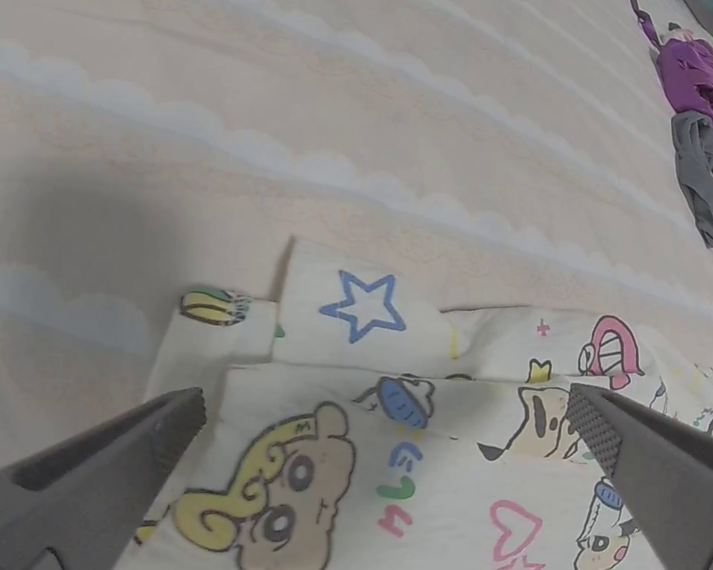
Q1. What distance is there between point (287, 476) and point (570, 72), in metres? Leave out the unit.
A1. 0.330

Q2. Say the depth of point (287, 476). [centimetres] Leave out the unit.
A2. 11.9

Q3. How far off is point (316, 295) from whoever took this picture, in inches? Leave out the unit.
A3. 5.4

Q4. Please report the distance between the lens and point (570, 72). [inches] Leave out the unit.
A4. 9.9

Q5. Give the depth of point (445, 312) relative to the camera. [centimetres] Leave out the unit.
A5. 15.6

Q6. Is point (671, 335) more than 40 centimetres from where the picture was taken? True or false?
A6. False.

